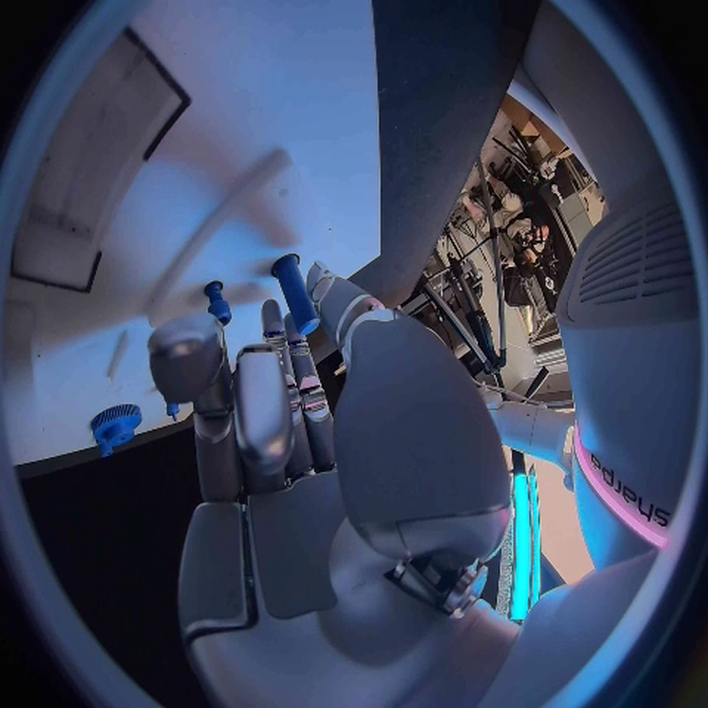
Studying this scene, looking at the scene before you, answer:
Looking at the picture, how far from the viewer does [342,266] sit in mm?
199

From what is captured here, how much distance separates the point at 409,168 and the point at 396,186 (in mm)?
16

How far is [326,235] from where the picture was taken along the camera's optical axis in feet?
0.460

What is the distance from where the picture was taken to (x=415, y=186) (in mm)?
149

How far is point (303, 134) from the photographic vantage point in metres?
0.067

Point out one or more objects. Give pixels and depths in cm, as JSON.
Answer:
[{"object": "blue peg", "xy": [295, 292], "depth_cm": 12.1}]

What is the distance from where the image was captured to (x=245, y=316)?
0.157 metres

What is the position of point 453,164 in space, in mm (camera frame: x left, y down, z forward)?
(-100, -144, 141)

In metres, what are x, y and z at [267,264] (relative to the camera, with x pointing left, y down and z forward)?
(0.054, -0.047, 0.122)

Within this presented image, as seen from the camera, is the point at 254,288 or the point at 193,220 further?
the point at 254,288

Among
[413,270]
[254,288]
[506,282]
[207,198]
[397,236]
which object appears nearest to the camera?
[207,198]

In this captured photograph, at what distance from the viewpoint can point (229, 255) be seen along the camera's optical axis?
0.094m

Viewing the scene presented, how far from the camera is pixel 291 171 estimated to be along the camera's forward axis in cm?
7.9

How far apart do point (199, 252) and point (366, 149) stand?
0.334 ft

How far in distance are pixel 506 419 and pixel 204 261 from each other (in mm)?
551

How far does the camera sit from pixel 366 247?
7.68 inches

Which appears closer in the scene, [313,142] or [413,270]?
[313,142]

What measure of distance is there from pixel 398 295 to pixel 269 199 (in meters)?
0.455
